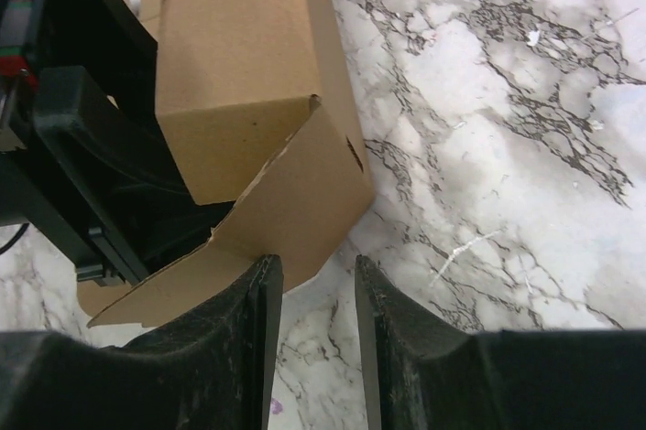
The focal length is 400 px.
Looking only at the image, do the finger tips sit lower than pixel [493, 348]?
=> no
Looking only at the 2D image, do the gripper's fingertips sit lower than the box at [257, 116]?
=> yes
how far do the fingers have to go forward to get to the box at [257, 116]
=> about 0.7 inches
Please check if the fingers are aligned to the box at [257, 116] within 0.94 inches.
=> no
